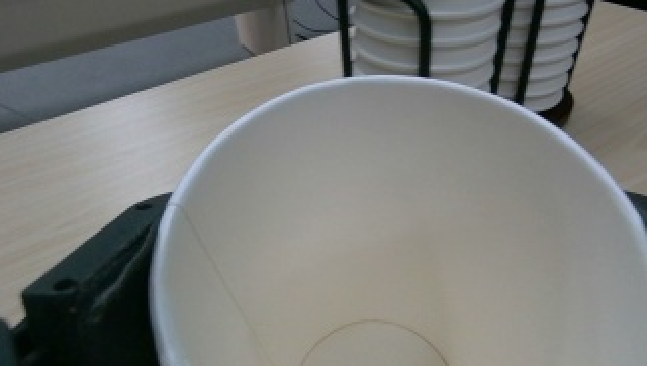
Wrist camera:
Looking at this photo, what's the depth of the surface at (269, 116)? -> 0.090 metres
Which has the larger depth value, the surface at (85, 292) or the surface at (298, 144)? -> the surface at (298, 144)
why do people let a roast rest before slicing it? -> resting helps the meat hold on to its juices when it's cut.
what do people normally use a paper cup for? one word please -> drinking
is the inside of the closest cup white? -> yes, it's white
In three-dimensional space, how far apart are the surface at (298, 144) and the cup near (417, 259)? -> 0.054 metres
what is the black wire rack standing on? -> the rack is standing on the light wooden table.
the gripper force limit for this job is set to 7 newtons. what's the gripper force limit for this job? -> the gripper force limit is 7 newtons.
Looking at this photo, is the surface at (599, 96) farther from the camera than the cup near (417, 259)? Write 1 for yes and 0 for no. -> 1
